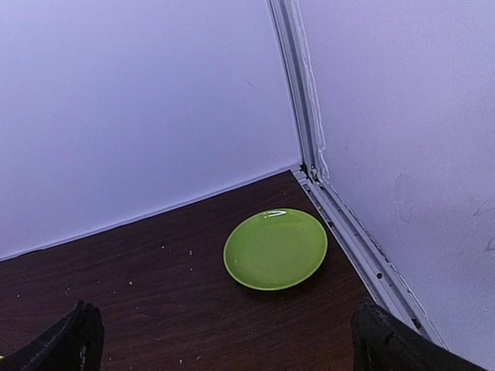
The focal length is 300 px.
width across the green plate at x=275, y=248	14.8 cm
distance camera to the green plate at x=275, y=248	40.5 cm
